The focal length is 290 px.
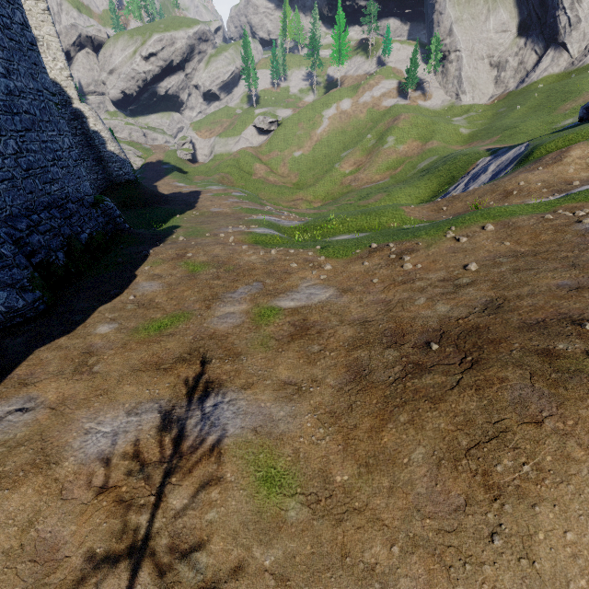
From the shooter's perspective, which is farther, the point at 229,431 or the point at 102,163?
the point at 102,163

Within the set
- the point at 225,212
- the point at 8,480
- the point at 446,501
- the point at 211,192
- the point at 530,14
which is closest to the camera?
the point at 446,501

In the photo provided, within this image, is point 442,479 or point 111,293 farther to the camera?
point 111,293

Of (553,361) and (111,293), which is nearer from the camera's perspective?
(553,361)

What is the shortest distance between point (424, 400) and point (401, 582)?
97.4 inches

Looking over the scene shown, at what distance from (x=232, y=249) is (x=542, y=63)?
261 ft

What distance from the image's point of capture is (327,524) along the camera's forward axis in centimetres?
446

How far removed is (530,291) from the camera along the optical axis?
22.2ft

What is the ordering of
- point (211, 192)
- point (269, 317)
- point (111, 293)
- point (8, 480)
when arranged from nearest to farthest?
point (8, 480) < point (269, 317) < point (111, 293) < point (211, 192)

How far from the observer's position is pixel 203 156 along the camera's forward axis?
249ft

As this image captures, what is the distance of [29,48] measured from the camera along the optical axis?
44.3 feet

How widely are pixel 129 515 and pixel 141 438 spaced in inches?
51.9

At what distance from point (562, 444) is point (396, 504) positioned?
2.37m

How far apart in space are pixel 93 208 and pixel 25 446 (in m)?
15.3

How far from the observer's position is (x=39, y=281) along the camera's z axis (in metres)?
10.3

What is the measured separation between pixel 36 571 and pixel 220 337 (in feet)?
17.3

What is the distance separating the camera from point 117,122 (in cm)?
7525

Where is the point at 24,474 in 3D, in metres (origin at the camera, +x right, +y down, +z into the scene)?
(-4.68, 3.12, 5.11)

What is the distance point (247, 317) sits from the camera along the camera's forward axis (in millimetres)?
9227

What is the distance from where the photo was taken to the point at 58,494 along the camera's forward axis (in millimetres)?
4918

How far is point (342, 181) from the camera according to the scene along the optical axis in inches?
2227

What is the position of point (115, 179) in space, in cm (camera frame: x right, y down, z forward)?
(-1989, -1273, 3272)

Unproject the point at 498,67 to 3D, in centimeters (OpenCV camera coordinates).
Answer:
(4465, -4969, 6450)
